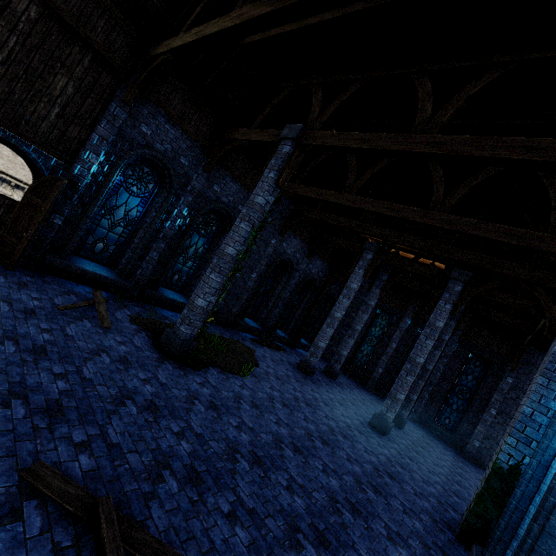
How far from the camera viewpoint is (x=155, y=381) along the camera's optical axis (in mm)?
5754

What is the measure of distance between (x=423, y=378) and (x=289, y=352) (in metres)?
7.10

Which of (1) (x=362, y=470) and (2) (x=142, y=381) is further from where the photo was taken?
(1) (x=362, y=470)

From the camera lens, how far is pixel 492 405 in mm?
15219

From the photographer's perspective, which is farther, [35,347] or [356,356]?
[356,356]

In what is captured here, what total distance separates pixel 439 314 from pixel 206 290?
932 centimetres

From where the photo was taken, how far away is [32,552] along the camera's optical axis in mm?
2307

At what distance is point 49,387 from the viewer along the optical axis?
4094mm

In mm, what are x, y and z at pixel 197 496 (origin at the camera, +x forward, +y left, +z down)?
(3680, 1064, 2892)

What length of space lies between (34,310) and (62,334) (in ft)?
3.09

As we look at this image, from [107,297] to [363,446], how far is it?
30.3 ft

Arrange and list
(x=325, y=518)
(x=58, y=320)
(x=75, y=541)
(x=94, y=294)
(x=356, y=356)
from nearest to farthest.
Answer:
1. (x=75, y=541)
2. (x=325, y=518)
3. (x=58, y=320)
4. (x=94, y=294)
5. (x=356, y=356)

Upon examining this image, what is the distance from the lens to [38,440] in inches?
127

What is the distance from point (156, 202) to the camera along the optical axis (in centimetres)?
942

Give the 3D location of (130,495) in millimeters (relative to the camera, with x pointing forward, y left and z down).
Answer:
(3209, 1700, 2512)

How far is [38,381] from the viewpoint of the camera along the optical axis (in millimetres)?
4070

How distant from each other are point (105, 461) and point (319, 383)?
10.9m

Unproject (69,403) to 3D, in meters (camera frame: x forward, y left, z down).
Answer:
(4.00, 3.00, 1.81)

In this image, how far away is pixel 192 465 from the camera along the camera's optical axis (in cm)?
414

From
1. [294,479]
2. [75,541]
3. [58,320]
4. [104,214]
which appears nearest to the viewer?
[75,541]

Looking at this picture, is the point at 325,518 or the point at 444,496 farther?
the point at 444,496

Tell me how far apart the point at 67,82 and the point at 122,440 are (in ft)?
27.4

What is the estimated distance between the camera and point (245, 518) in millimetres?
3762
